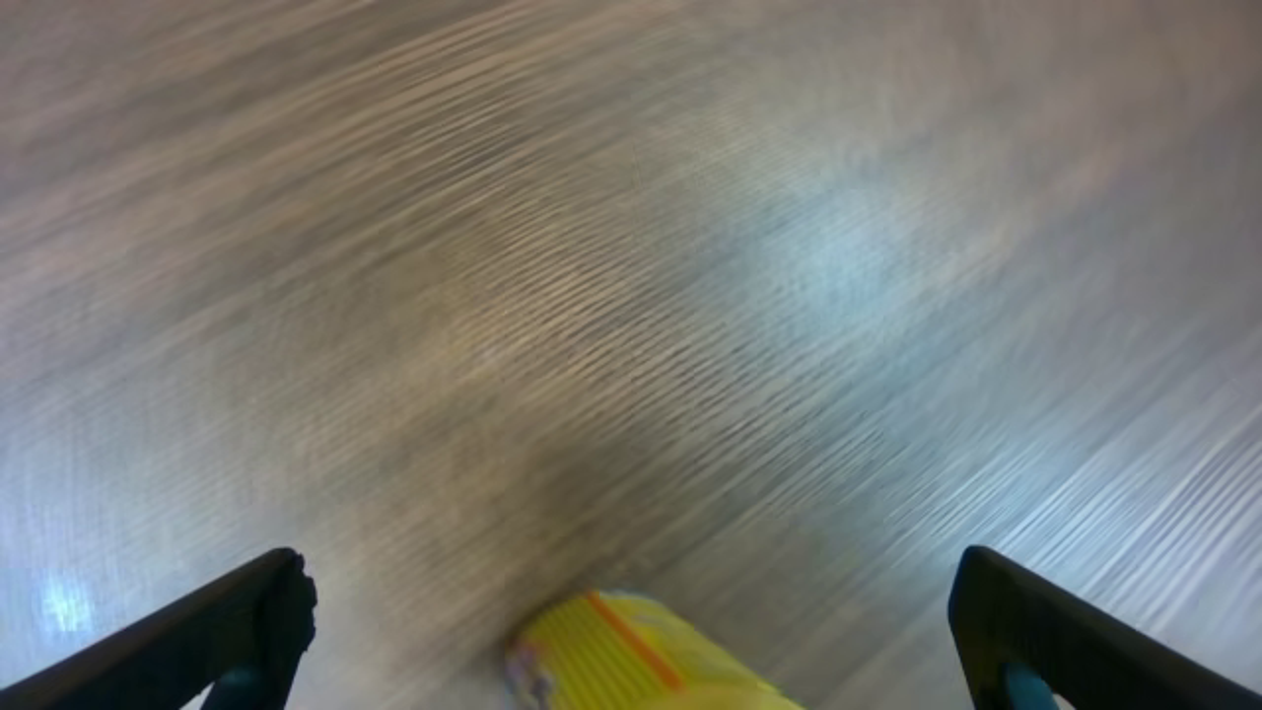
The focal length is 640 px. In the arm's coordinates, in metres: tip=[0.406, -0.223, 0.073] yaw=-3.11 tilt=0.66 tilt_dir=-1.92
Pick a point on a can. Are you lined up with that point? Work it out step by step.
Can: pixel (606, 653)
Spot straight below the gripper: (540, 521)
Gap right in the image ≈ 0.012 m
Gap up in the image ≈ -0.026 m
Image right, in the arm's axes = (cos(yaw), sin(yaw)) = (cos(-3.11), sin(-3.11)) = (-1.000, -0.032)
Image up, in the arm's axes = (-sin(yaw), cos(yaw)) = (0.032, -1.000)
Move = gap right * image right + gap up * image up = 0.012 * (-1.000, -0.032) + (-0.026) * (0.032, -1.000) = (-0.013, 0.026) m
New position = tip + move = (0.406, -0.223) + (-0.013, 0.026) = (0.393, -0.197) m
Length of the move = sqrt((-0.013)^2 + 0.026^2) = 0.029 m
Lined up (within 0.02 m)? 0.029 >= 0.02, so no
